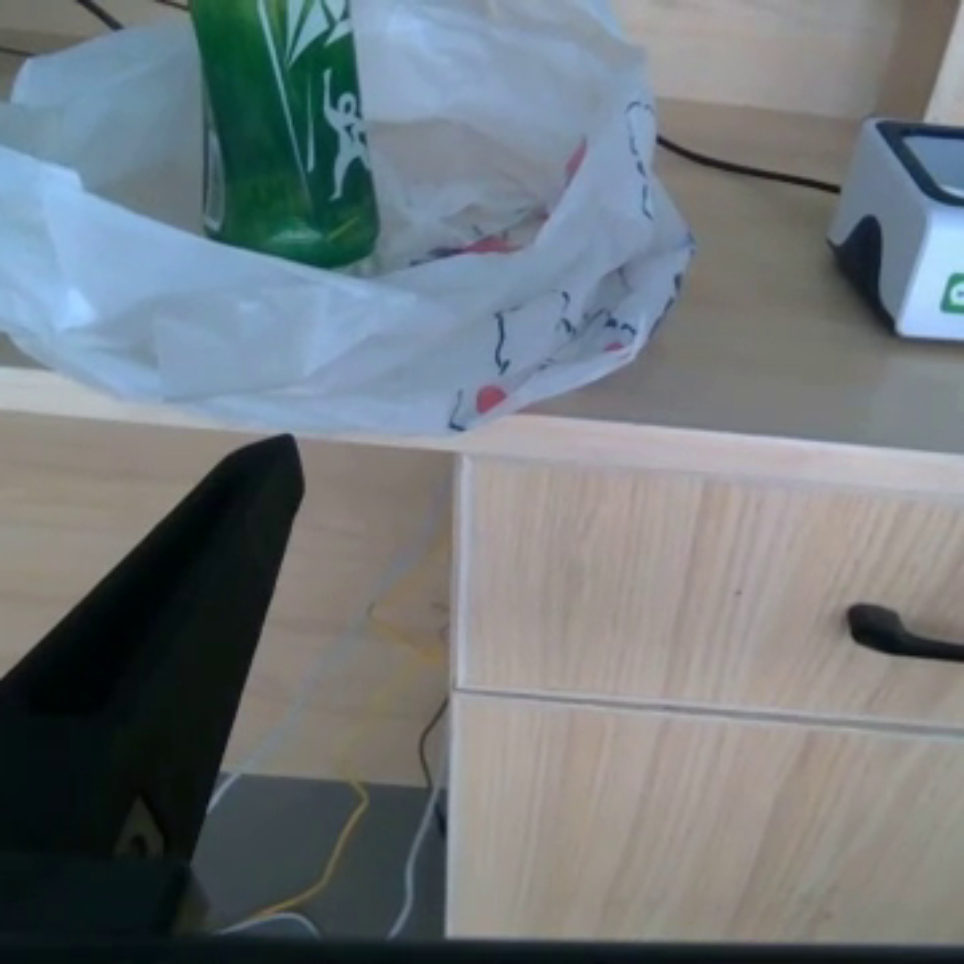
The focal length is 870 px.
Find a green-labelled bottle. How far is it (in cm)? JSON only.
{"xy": [290, 135], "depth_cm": 31.8}
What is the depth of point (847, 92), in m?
0.681
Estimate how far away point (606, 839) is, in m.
0.463
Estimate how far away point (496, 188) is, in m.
0.412
